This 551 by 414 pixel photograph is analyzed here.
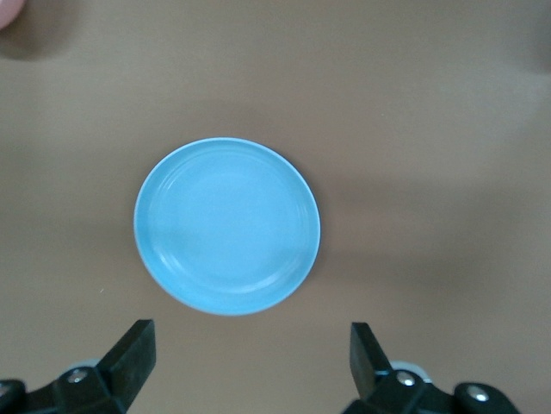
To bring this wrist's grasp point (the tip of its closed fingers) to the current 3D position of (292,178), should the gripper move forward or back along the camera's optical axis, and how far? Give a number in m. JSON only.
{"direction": "forward", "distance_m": 0.185}

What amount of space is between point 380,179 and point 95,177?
31.3cm

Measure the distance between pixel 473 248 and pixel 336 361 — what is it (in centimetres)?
21.5

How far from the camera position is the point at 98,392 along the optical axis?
9.9 centimetres

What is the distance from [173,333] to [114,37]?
0.340 metres

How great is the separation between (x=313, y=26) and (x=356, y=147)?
126 mm

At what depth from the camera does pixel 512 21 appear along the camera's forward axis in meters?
0.318

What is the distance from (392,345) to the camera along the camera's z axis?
414mm

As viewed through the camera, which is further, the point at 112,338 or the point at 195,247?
the point at 112,338

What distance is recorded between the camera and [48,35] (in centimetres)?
33.0

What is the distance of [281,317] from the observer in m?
0.407

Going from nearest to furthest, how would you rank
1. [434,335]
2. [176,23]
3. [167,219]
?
[176,23] < [167,219] < [434,335]

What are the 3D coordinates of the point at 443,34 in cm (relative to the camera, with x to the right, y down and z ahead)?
(16.2, -17.0, 32.3)

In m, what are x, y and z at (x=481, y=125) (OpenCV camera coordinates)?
(0.212, -0.086, 0.344)

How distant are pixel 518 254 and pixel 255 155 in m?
0.321

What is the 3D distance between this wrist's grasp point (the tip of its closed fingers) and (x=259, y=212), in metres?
0.212

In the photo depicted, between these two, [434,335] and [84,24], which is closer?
[84,24]

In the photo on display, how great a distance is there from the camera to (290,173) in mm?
347

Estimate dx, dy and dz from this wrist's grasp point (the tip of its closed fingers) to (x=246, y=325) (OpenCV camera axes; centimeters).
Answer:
(-2.8, 8.5, 24.8)

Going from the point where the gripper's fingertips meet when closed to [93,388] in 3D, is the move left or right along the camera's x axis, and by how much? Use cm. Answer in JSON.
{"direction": "left", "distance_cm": 4.5}

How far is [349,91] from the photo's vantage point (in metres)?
0.338

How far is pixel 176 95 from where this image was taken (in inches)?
13.49

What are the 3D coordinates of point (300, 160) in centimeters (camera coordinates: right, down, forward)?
(2.5, -5.1, 35.8)

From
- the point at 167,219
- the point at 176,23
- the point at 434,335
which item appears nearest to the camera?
the point at 176,23

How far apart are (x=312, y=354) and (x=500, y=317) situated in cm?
23.4

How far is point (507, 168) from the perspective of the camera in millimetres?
355
